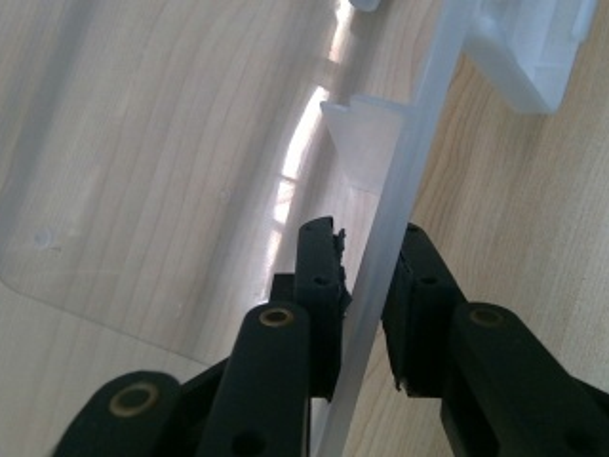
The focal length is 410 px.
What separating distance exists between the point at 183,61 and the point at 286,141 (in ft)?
0.208

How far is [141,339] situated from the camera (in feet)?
0.612

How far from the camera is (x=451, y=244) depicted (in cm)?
16.9

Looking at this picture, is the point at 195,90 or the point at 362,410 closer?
the point at 362,410

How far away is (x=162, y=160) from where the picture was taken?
0.628 ft

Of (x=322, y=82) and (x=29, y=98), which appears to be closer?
(x=322, y=82)

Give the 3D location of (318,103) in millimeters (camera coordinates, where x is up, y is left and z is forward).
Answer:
(55, -6, 183)

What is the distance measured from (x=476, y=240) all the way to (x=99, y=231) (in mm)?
168

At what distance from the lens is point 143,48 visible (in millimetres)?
198

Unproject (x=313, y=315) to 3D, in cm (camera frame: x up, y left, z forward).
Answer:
(-1.6, -0.2, 7.8)

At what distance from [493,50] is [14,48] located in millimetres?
226

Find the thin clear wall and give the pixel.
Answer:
(408, 172)

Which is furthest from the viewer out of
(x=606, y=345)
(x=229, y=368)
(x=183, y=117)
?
(x=183, y=117)

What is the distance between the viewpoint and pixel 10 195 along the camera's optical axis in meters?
0.203

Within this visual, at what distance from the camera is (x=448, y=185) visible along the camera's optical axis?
0.171m

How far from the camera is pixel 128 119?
196 millimetres

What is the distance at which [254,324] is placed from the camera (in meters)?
0.072

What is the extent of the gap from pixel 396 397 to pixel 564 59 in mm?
135
